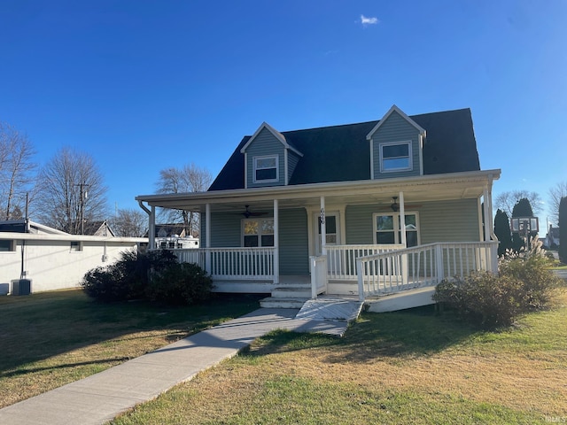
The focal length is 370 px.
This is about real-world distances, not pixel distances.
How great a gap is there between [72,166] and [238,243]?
2720cm

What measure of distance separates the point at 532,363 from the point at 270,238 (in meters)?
10.1

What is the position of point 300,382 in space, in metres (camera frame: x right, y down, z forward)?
(0.20, 1.99, 4.36)

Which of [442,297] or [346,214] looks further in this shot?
[346,214]

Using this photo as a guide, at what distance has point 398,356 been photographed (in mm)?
5379

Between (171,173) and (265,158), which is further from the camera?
(171,173)

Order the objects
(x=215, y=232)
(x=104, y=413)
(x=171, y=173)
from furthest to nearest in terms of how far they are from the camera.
1. (x=171, y=173)
2. (x=215, y=232)
3. (x=104, y=413)

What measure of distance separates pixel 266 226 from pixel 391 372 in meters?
9.95

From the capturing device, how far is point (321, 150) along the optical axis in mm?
14812

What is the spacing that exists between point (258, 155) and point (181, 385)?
10721 mm

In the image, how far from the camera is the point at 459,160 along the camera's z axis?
12242mm

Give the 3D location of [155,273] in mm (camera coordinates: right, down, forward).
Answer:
(-3745, 1775, 10891)

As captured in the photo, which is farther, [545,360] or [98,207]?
[98,207]

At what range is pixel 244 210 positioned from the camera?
14055mm

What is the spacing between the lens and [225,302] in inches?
413

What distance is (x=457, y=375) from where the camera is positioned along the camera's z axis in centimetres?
452

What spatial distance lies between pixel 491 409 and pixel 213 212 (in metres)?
12.4

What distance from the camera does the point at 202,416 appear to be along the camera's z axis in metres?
3.48

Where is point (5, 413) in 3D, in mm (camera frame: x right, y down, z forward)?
(-2696, 1948, 3613)

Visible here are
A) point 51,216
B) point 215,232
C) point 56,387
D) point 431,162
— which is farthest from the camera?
point 51,216

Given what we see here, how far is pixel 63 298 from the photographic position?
41.6 feet

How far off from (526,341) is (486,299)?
3.18 feet

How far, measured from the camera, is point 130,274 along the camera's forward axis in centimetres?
1091
